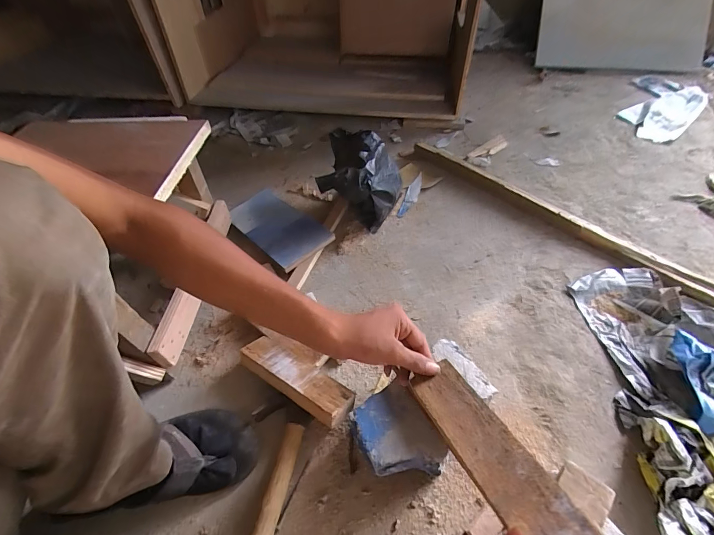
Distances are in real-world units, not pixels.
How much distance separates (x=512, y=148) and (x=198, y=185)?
0.887 m

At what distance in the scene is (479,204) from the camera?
0.861 m

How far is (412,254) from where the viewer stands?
750mm

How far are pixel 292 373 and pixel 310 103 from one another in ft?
3.020

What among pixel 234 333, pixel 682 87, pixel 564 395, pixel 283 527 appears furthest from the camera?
pixel 682 87

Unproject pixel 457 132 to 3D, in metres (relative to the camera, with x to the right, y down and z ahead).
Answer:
(0.324, -0.438, 1.089)

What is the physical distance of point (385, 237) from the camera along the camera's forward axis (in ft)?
2.570

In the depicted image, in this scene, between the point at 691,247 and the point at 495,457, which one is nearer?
the point at 495,457

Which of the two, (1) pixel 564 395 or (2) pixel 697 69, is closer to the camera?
(1) pixel 564 395

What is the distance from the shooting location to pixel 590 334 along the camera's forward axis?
2.003ft

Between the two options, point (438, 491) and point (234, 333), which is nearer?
point (438, 491)

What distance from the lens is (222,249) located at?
13.93 inches

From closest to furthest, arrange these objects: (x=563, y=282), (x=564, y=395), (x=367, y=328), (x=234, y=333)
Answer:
1. (x=367, y=328)
2. (x=564, y=395)
3. (x=234, y=333)
4. (x=563, y=282)

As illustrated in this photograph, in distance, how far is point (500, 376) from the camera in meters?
0.566

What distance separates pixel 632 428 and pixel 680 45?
1.672 meters

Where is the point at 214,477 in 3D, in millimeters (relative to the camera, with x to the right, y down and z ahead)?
(-190, 281, 446)

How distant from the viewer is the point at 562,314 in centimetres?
63.8

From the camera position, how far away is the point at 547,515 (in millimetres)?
254

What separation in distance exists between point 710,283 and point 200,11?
158.0 cm

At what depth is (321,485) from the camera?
0.470m

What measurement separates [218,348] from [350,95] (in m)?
0.944

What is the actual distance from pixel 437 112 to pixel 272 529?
3.802 feet

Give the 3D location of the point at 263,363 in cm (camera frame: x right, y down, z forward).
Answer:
(-15.0, 15.3, 53.5)
